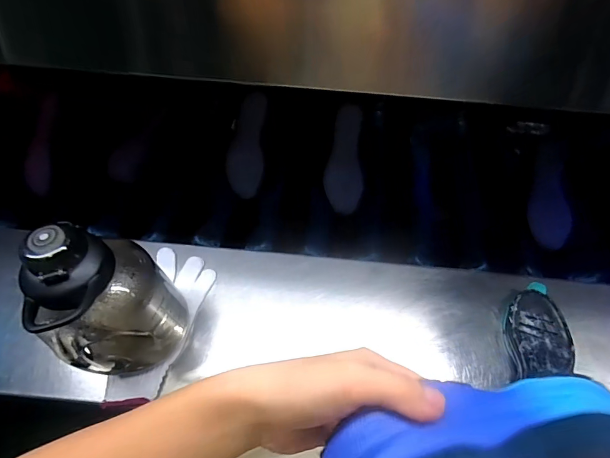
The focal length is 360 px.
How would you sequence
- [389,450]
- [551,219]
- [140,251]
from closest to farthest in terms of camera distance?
[389,450]
[140,251]
[551,219]

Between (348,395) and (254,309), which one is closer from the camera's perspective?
(348,395)

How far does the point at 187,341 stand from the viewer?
515 millimetres

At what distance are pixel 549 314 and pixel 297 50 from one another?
573 millimetres

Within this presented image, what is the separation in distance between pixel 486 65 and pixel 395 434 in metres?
0.639

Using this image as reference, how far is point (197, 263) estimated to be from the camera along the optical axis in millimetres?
571

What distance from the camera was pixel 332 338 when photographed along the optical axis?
0.519 meters

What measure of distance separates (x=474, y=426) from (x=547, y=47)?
0.632m

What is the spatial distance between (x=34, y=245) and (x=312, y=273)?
32.8 centimetres

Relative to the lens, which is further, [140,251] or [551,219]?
[551,219]

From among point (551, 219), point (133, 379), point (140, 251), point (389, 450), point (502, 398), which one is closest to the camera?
point (389, 450)

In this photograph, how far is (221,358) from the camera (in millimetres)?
504

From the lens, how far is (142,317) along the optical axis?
0.426 m

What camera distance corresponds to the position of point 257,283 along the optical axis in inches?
21.82

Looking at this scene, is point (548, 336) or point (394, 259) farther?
point (394, 259)

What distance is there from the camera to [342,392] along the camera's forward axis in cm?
18.6

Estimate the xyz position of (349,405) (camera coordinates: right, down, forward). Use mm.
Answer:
(23, 91, 186)

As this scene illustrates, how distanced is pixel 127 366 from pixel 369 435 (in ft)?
1.251

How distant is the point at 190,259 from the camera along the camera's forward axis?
57.4 centimetres

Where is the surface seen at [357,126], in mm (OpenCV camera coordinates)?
(103, -195, 691)

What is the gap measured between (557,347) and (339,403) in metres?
0.440

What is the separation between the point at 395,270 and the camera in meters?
0.548

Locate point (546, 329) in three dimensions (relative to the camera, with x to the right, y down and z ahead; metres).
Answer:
(0.341, 0.142, 0.484)
